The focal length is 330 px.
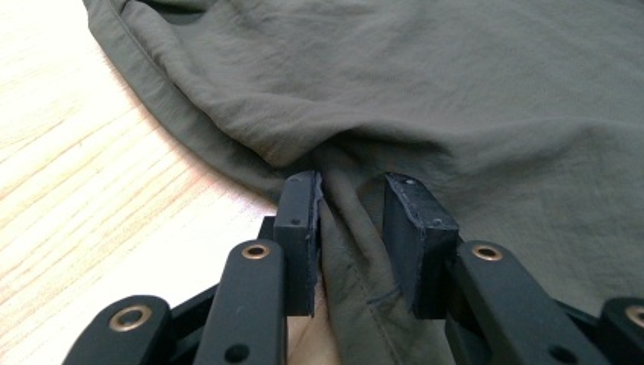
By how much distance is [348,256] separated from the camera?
9.1cm

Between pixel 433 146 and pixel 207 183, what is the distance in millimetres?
74

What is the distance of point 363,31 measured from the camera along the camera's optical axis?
153 mm

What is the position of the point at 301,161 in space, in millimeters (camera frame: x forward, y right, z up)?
(106, -7, 7)

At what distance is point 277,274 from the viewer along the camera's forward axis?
63 mm

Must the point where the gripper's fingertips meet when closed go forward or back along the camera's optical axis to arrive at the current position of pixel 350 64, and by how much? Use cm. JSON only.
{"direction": "forward", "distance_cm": 2.6}

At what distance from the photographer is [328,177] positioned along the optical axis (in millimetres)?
102

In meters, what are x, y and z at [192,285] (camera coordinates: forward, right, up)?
(0.106, -0.042, -0.033)

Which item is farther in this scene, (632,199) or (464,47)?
(464,47)

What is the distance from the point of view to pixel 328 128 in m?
0.10

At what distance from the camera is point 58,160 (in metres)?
0.12

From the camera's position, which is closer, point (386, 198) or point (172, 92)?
point (386, 198)

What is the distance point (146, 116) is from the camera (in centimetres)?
12.8

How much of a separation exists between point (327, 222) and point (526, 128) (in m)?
0.09

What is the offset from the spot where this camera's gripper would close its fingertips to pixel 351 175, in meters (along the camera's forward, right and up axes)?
(-0.008, 0.000, 0.010)

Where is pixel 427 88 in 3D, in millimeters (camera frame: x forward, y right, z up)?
(136, 44, 39)

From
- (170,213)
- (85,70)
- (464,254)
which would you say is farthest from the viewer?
(85,70)

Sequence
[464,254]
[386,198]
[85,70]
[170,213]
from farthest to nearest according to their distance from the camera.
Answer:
[85,70]
[170,213]
[386,198]
[464,254]

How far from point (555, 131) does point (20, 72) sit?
0.22m

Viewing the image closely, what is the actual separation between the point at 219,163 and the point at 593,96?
16.8 centimetres

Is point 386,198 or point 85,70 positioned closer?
point 386,198

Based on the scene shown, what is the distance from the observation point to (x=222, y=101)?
0.10 metres

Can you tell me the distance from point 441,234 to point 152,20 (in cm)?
13.5

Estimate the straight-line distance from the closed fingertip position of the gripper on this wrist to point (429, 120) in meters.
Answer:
0.04

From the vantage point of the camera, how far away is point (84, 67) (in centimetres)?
14.5

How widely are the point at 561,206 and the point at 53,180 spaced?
0.593ft

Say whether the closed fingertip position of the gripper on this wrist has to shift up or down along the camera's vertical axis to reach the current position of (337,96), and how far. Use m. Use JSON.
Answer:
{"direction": "up", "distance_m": 0.040}
